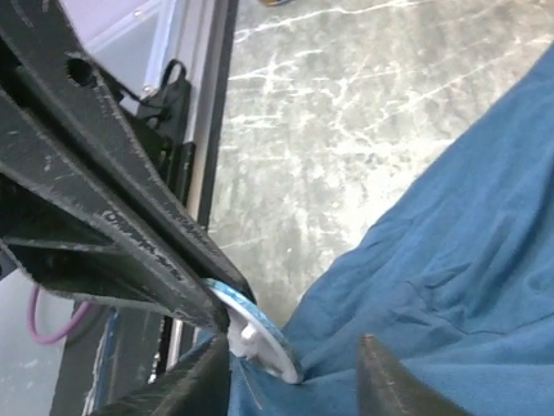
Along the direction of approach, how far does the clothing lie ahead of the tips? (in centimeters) 8.5
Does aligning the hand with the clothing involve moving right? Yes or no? Yes.
